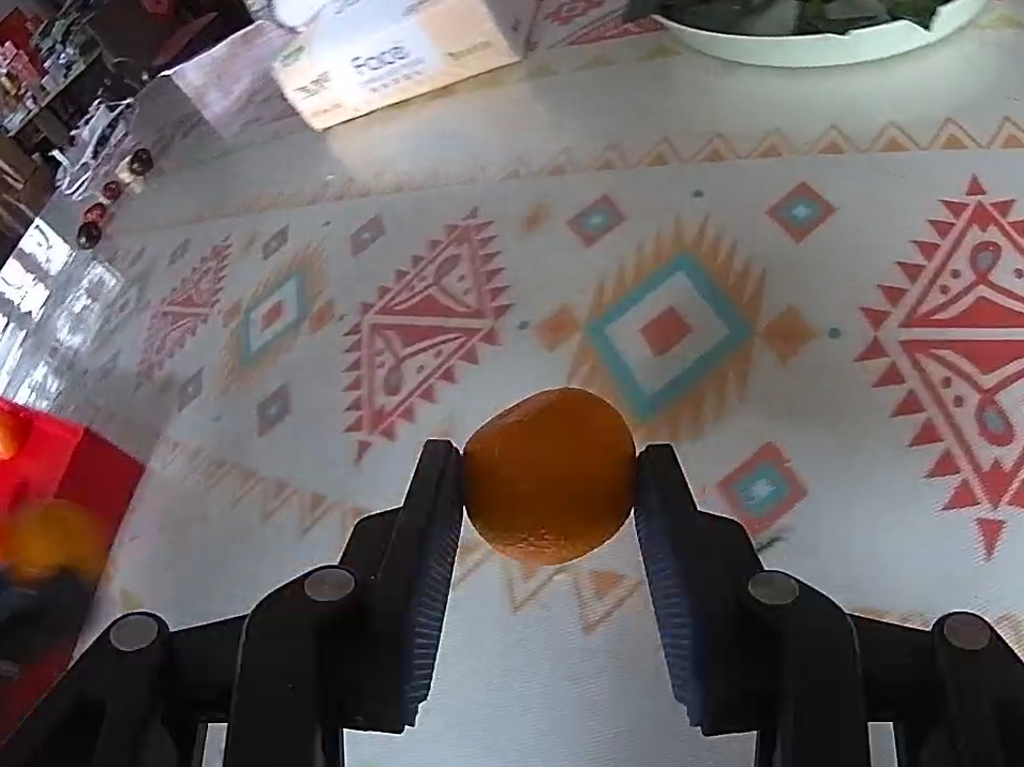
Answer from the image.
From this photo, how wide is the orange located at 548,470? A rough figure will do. Somewhere near 3 cm.
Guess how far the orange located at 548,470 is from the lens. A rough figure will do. It's roughly 11 cm from the lens.
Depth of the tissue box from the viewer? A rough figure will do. 30 cm.
